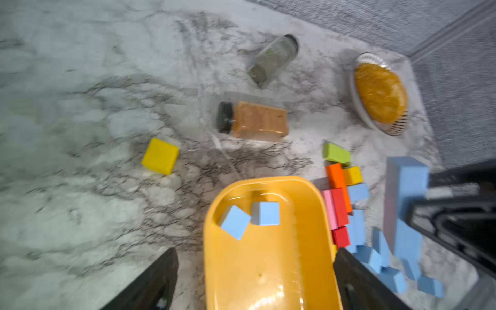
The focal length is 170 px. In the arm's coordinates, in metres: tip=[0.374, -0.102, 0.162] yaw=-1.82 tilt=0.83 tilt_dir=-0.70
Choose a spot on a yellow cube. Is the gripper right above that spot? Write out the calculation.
Yellow cube: at (161, 155)
Where the gripper would land: (204, 228)
Error right in the image: about -0.058 m
Error up in the image: about 0.078 m
Image right, in the arm's axes = (cos(yaw), sin(yaw)) = (cos(-1.82), sin(-1.82)) = (-0.247, -0.969)
Image up, in the arm's axes = (-sin(yaw), cos(yaw)) = (0.969, -0.247)
Move = error right * image right + error up * image up = -0.058 * (-0.247, -0.969) + 0.078 * (0.969, -0.247) = (0.090, 0.037) m
New position = tip + move = (0.374, -0.102) + (0.090, 0.037) = (0.464, -0.065) m
Length of the move = sqrt(0.090^2 + 0.037^2) = 0.097 m
Lined up (within 0.02 m)? 0.097 >= 0.02, so no
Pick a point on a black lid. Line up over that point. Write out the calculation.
Black lid: at (224, 112)
Where the gripper would land: (204, 228)
Error right in the image: about 0.010 m
Error up in the image: about 0.138 m
Image right, in the arm's axes = (cos(yaw), sin(yaw)) = (cos(-1.82), sin(-1.82)) = (-0.247, -0.969)
Image up, in the arm's axes = (-sin(yaw), cos(yaw)) = (0.969, -0.247)
Move = error right * image right + error up * image up = 0.010 * (-0.247, -0.969) + 0.138 * (0.969, -0.247) = (0.131, -0.044) m
New position = tip + move = (0.374, -0.102) + (0.131, -0.044) = (0.505, -0.146) m
Length of the move = sqrt(0.131^2 + (-0.044)^2) = 0.138 m
Lined up before moving (within 0.02 m)? 0.138 >= 0.02, so no
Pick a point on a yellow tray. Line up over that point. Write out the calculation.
Yellow tray: at (271, 270)
Where the gripper would land: (204, 228)
Error right in the image: about 0.097 m
Error up in the image: about -0.057 m
Image right, in the arm's axes = (cos(yaw), sin(yaw)) = (cos(-1.82), sin(-1.82)) = (-0.247, -0.969)
Image up, in the arm's axes = (-sin(yaw), cos(yaw)) = (0.969, -0.247)
Move = error right * image right + error up * image up = 0.097 * (-0.247, -0.969) + (-0.057) * (0.969, -0.247) = (-0.079, -0.080) m
New position = tip + move = (0.374, -0.102) + (-0.079, -0.080) = (0.295, -0.182) m
Length of the move = sqrt((-0.079)^2 + (-0.080)^2) = 0.112 m
Lined up before moving (within 0.02 m)? 0.112 >= 0.02, so no
